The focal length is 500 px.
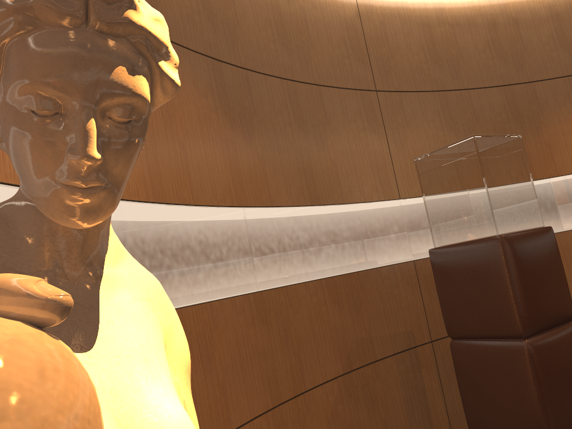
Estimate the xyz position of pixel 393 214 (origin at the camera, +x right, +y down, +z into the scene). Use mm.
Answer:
(686, 2, 3160)

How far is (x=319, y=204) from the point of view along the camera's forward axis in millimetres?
2790

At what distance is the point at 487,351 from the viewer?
241cm

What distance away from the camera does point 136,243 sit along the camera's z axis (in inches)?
68.2

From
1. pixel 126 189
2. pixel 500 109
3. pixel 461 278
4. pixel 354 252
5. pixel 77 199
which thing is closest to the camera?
pixel 77 199

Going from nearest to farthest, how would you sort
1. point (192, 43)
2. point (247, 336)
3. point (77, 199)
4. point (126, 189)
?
point (77, 199)
point (126, 189)
point (247, 336)
point (192, 43)

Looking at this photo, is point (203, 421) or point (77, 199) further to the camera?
point (203, 421)

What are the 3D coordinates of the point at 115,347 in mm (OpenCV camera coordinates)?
(-170, 133, 495)

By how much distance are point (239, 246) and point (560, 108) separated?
2.88 m

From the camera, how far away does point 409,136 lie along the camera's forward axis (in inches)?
133

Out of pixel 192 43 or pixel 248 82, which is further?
pixel 248 82

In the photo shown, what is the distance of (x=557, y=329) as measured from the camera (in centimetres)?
240

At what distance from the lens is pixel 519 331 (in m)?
2.27

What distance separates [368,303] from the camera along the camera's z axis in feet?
9.42

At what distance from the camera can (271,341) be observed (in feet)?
7.50

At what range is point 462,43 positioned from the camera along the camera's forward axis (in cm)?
370

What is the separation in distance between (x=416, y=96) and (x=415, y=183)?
25.2 inches

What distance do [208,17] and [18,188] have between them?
1.50 metres

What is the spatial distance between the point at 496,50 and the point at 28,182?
396 cm

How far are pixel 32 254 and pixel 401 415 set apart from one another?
2753mm

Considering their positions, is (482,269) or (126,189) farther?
(482,269)

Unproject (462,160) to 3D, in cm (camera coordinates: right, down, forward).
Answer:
(88, -27, 248)

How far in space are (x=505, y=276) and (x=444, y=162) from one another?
65 cm
